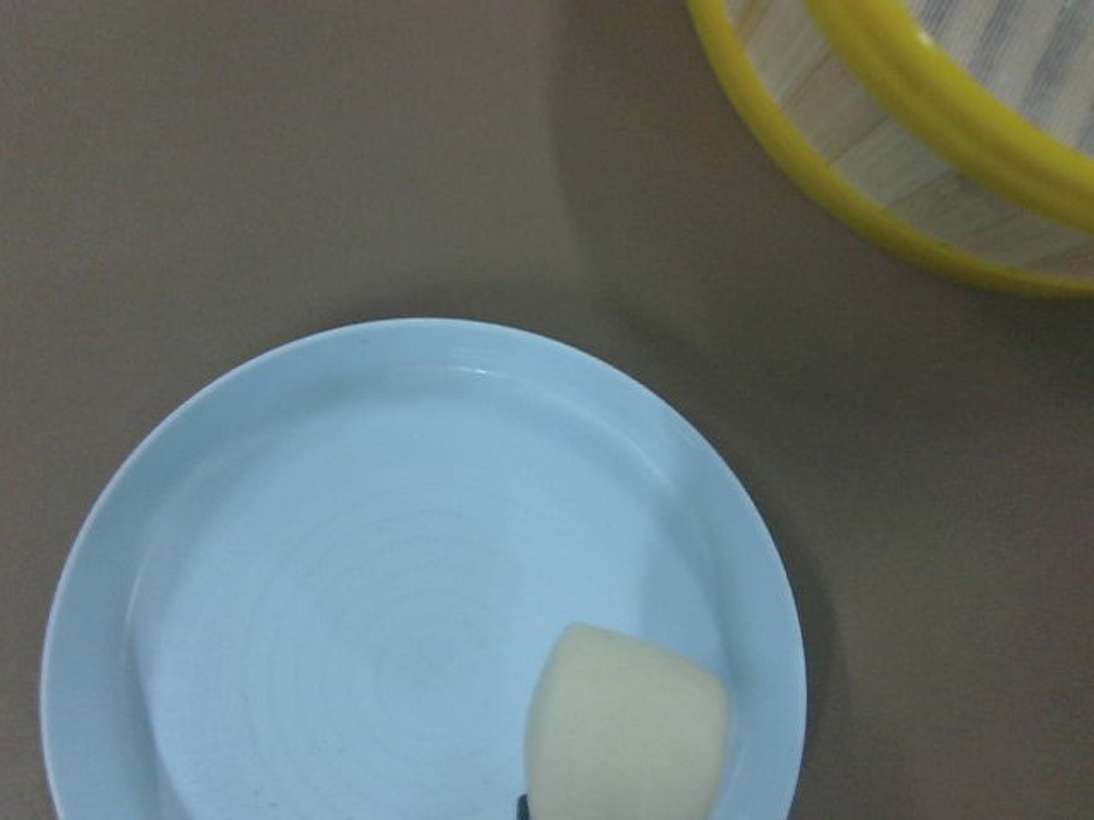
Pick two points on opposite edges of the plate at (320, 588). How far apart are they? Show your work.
Physical span ~ 17.1 cm
Edge pixels: (65, 569), (782, 569)
Apparent span = 782 - 65 = 717 px
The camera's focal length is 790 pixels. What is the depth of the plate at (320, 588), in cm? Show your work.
Distance from the camera = focal length * physical span / apparent span = 790 * 17.1 / 717 = 18.8 cm
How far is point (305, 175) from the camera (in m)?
0.212
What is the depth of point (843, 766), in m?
0.214
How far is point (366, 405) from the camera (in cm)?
20.6
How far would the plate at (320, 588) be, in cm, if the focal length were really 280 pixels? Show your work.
Distance from the camera = focal length * physical span / apparent span = 280 * 17.1 / 717 = 6.7 cm
